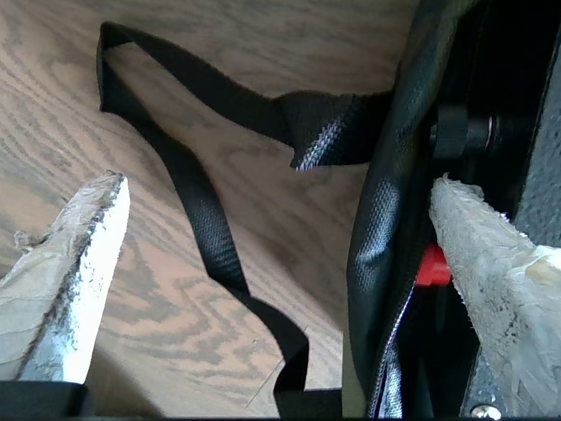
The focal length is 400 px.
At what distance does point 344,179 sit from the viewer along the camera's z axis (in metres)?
0.265

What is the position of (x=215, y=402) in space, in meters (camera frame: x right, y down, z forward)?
(-0.064, 0.190, 0.389)

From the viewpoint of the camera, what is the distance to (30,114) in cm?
28.1

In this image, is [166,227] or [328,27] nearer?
[328,27]

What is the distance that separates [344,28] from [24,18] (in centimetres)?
20.7

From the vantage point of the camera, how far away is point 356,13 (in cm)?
22.3

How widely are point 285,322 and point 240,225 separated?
9.3cm

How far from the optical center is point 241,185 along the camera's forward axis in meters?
0.280

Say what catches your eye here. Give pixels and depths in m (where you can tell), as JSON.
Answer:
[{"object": "black strap", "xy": [202, 195], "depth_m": 0.283}, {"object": "small red latch", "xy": [433, 266]}]

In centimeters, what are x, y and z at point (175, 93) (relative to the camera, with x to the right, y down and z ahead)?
(-6.9, -7.6, 25.8)

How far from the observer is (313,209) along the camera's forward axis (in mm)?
279

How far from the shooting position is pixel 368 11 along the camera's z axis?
222mm

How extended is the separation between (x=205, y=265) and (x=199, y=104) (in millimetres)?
123

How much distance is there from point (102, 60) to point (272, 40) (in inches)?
4.40

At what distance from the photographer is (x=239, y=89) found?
248mm

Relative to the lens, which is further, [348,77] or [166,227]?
[166,227]

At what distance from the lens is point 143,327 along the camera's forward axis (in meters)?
0.359

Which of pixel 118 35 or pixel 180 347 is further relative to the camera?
pixel 180 347
